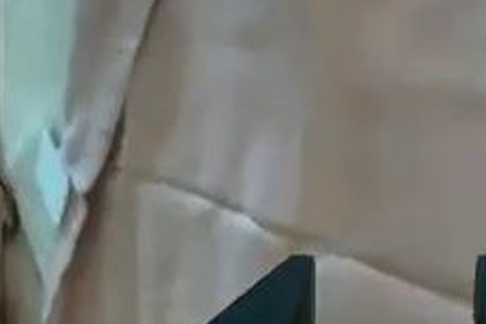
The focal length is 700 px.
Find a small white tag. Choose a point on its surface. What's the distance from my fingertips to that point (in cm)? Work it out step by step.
Where the fingertips would meet: at (407, 290), depth ≈ 10.9 cm
Small white tag: at (52, 180), depth ≈ 40.6 cm
Forward = object depth − fingertip depth = 40.6 − 10.9 = 29.7 cm
Right of the fingertips ≈ -17.9 cm
Down from the fingertips ≈ -1.4 cm
Total distance = √(forward² + right² + down²) = √(29.7² + (-17.9)² + (-1.4)²) = 34.7 cm
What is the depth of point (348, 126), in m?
0.248
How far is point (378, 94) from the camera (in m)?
0.237
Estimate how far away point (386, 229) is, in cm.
24.2
